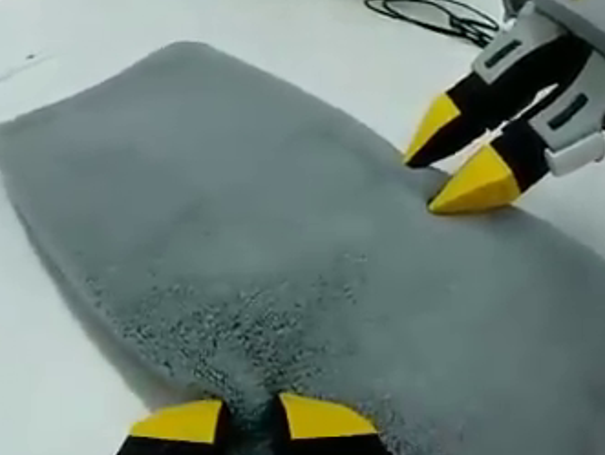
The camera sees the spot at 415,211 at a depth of 18.9 cm.
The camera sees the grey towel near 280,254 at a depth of 15.6 cm.
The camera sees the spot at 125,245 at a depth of 14.7 cm.
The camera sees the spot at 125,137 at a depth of 19.3 cm.
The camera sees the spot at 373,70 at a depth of 34.2 cm.
